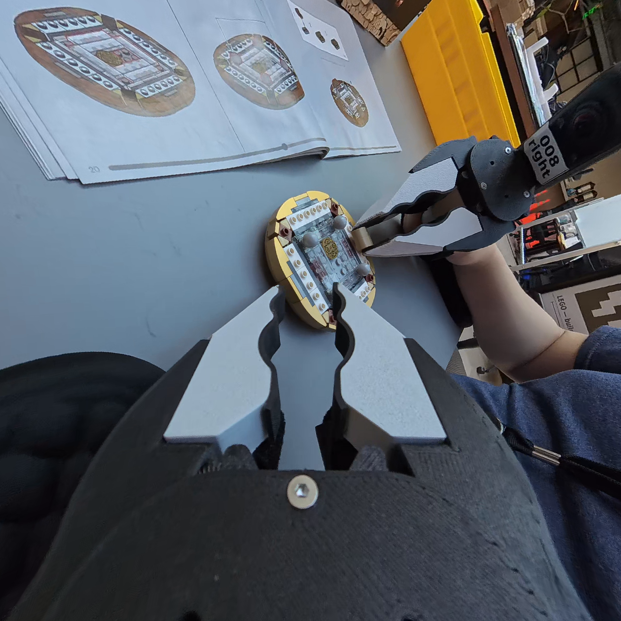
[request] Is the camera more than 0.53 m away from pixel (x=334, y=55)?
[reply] no
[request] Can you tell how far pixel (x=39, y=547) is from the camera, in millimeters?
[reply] Close to 73 mm.
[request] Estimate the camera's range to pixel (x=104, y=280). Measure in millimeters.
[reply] Around 110 mm.
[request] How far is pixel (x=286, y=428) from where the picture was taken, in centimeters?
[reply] Close to 15.6 cm.
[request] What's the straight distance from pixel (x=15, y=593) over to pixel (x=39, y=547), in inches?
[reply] 0.4 in or so.
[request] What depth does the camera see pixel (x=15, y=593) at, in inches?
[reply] The camera is 2.7 in from pixel (x=15, y=593).
